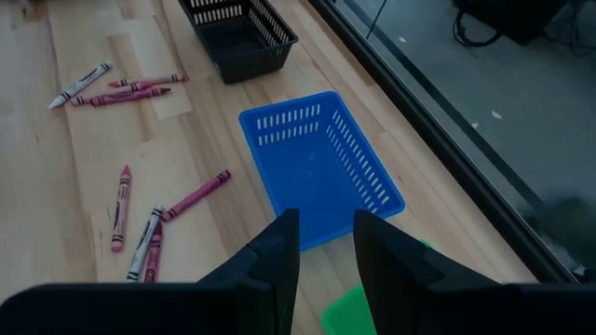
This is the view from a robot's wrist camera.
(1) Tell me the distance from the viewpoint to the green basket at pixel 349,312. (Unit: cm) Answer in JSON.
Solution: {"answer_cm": 23.0}
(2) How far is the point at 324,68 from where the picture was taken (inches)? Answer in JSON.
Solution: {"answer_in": 17.3}
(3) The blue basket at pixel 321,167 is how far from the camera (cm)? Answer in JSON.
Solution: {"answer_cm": 35.0}
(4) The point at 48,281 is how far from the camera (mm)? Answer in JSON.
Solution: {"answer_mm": 261}
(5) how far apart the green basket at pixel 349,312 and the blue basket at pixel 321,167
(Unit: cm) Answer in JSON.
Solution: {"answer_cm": 16.4}
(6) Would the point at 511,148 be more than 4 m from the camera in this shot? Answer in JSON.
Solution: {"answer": false}
